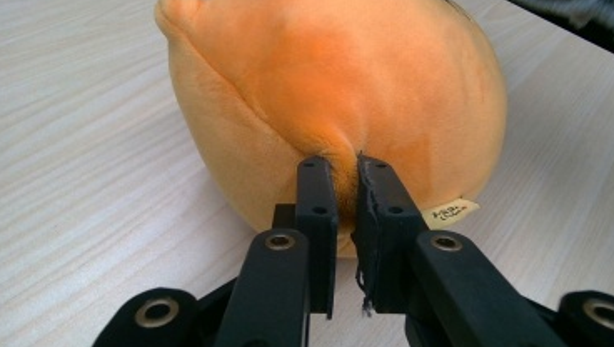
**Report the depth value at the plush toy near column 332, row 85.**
3.7 in

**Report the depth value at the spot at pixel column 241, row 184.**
4.3 in

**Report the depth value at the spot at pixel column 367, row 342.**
6.1 in

